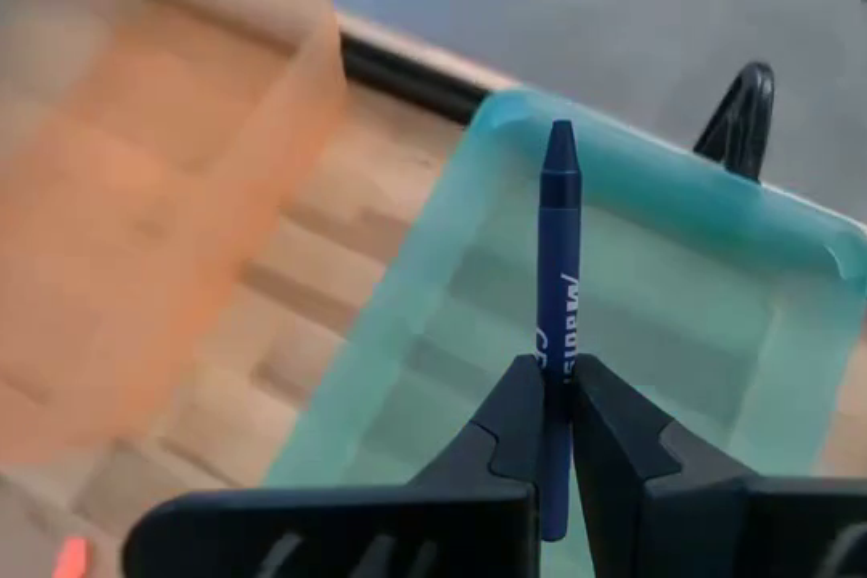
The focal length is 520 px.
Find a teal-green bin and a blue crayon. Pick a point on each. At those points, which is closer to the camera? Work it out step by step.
Teal-green bin: at (728, 273), depth ≈ 28.8 cm
Blue crayon: at (559, 175), depth ≈ 9.0 cm
Comparison: 9.0 < 28.8
Answer: blue crayon
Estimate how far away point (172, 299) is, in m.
0.242
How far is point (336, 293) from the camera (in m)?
0.286
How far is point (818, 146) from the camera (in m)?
1.202
